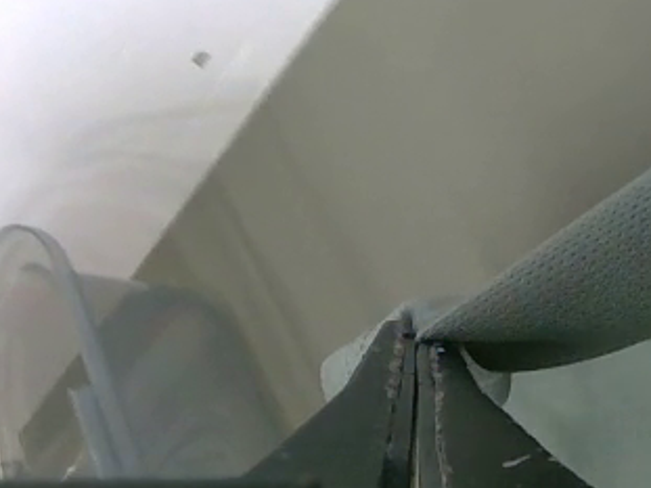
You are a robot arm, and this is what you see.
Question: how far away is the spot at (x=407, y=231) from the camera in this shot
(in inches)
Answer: Approximately 11.3 in.

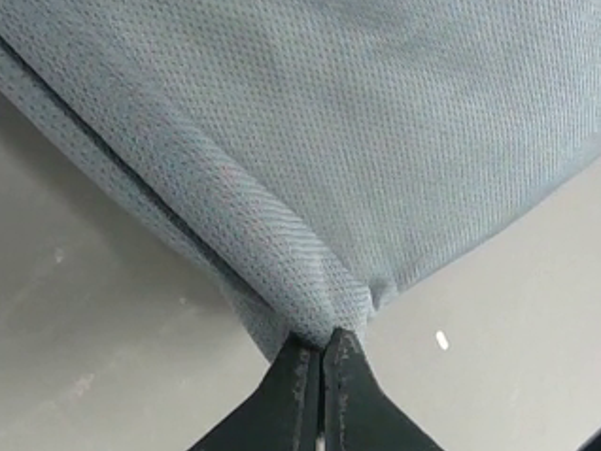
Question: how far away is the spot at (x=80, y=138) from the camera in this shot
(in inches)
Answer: Approximately 5.0 in.

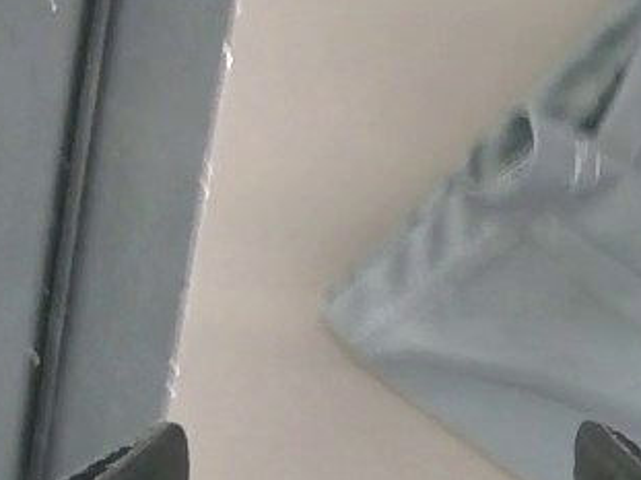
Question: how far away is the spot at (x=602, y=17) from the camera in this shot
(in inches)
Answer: Approximately 9.4 in.

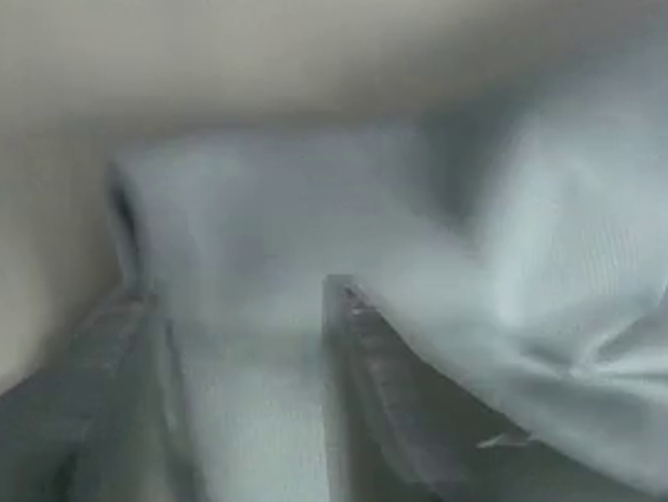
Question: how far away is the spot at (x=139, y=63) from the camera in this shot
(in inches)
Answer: Approximately 7.8 in.

